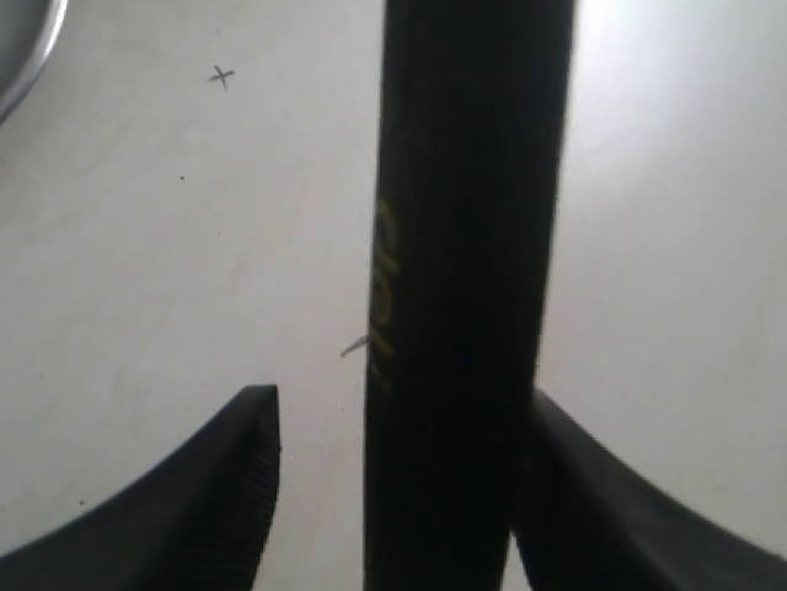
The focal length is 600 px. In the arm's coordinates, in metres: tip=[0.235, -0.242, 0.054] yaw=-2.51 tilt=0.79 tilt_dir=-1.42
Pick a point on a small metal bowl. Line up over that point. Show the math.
Small metal bowl: pixel (31, 24)
Going straight down, the gripper lands at: (293, 443)
Error right in the image ~ -0.088 m
Error up in the image ~ 0.119 m
Image right, in the arm's axes = (cos(yaw), sin(yaw)) = (cos(-2.51), sin(-2.51)) = (-0.807, -0.590)
Image up, in the arm's axes = (-sin(yaw), cos(yaw)) = (0.590, -0.807)
Move = error right * image right + error up * image up = -0.088 * (-0.807, -0.590) + 0.119 * (0.590, -0.807) = (0.141, -0.044) m
Goal = tip + move = (0.235, -0.242) + (0.141, -0.044) = (0.376, -0.286) m
Distance to move = sqrt(0.141**2 + (-0.044)**2) = 0.148 m
Lined up before the move (within 0.02 m)? 0.148 >= 0.02, so no
